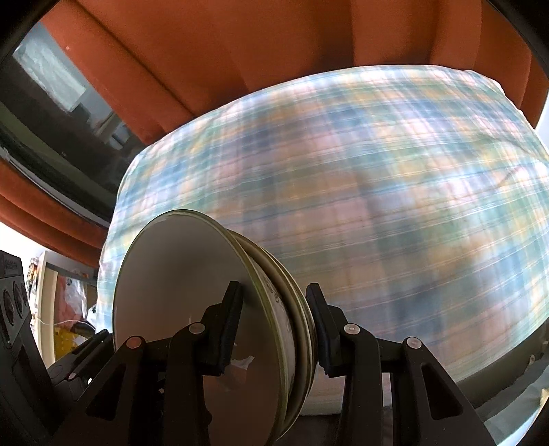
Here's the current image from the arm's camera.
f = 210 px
The point at <139, 158> appears at a camera distance of 507 mm.
Of the point at <225, 396> and the point at <323, 289>, the one sitting further away is the point at <323, 289>.
The depth of the point at <420, 275> is 190 mm.
The image puts the point at <167, 133> at a depth of 509 mm.
From the point at <167, 133> to the point at <225, 396> it is 613 mm.
The direct distance between the point at <139, 158> and the point at <323, 289> works out to 592 mm.
